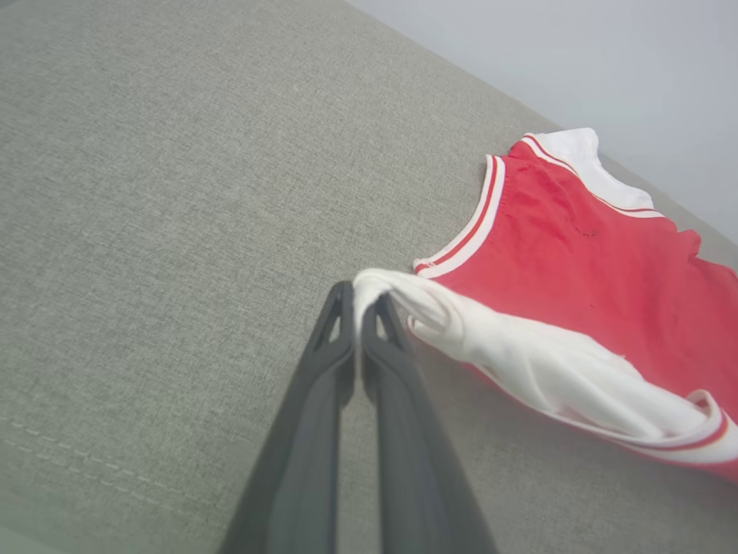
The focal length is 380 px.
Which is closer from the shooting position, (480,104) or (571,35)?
(480,104)

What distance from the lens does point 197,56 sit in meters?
0.261

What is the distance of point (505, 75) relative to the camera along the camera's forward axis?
1.972 ft

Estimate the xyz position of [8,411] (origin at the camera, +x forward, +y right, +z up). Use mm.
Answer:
(138, -135, -51)

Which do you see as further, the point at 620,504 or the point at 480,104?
the point at 480,104

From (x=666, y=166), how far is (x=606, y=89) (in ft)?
0.612

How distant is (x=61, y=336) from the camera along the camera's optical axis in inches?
6.06

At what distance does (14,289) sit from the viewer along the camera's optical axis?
0.155 meters

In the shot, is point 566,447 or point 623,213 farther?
point 623,213

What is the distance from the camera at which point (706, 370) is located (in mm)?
278

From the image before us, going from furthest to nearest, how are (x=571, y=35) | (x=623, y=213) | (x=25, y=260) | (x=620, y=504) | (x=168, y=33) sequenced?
1. (x=571, y=35)
2. (x=623, y=213)
3. (x=168, y=33)
4. (x=620, y=504)
5. (x=25, y=260)

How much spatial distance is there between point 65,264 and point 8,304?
0.085ft

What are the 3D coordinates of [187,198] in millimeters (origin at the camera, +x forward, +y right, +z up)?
(198, -96, 42)

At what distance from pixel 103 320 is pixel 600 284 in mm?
315

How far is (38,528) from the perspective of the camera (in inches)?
5.03

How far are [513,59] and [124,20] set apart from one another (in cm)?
54.1

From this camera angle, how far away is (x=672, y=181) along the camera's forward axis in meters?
0.652

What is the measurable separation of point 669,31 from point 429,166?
1.679ft

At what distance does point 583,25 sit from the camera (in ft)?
1.722

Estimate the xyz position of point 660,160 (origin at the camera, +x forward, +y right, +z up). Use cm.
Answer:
(63.2, 50.5, 20.2)

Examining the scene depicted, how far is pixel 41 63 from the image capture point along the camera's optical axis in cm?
21.6

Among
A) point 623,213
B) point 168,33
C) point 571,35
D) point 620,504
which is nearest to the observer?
point 620,504

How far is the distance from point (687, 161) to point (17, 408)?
0.866m
